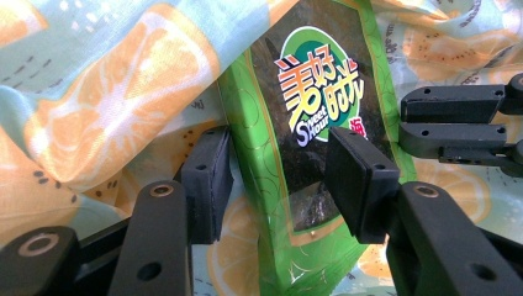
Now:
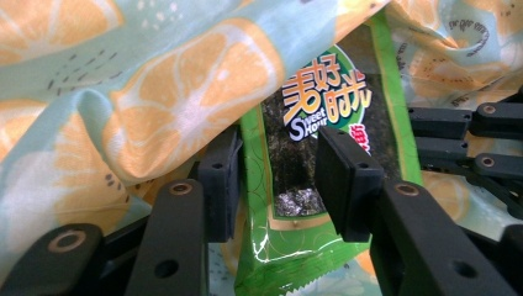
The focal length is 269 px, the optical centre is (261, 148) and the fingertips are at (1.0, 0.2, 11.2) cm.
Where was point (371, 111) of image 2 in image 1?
[365, 102]
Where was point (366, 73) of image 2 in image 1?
[359, 61]
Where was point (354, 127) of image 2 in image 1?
[353, 121]
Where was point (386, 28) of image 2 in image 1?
[371, 12]
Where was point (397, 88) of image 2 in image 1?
[386, 74]
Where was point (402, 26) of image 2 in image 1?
[385, 10]
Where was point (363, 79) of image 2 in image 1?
[355, 68]
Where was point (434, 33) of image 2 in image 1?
[420, 10]
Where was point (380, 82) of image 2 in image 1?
[371, 69]
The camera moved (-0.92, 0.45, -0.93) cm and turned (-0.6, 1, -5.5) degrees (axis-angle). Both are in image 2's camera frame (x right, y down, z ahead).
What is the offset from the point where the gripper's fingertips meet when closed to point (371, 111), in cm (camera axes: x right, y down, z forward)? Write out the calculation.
Match in image 1: (365, 102)
Lens distortion: small
Corrected for the turn = (365, 102) rotated by (0.6, -1, 5.5) degrees = (364, 109)
Parallax in x = 364 − 371 = -7 px, too small to triangulate
Estimated depth ≈ 14.2 cm
Right of the camera = (x − centre x) × depth / focal length = (371 − 261) × 14.2 / 269 = 5.8 cm
Down from the camera = (y − centre y) × depth / focal length = (111 − 148) × 14.2 / 269 = -2.0 cm
From the fingertips = (right, down, depth) − fingertips = (5.8, -2.0, 14.2) − (1.0, 0.2, 11.2) = (4.8, -2.2, 3.0) cm
Would closing now pinch that exact spot? no
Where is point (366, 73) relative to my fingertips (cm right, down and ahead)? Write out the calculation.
Match in image 1: (359, 61)
Lens distortion: small
Corrected for the turn = (359, 61) rotated by (0.6, -1, 5.5) degrees = (362, 68)
Parallax in y = 68 − 73 = -5 px, too small to triangulate
Estimated depth ≈ 14.4 cm
Right of the camera = (x − centre x) × depth / focal length = (366 − 261) × 14.4 / 269 = 5.6 cm
Down from the camera = (y − centre y) × depth / focal length = (73 − 148) × 14.4 / 269 = -4.0 cm
From the fingertips = (right, down, depth) − fingertips = (5.6, -4.0, 14.4) − (1.0, 0.2, 11.2) = (4.6, -4.2, 3.2) cm
Would closing now pinch that exact spot? no
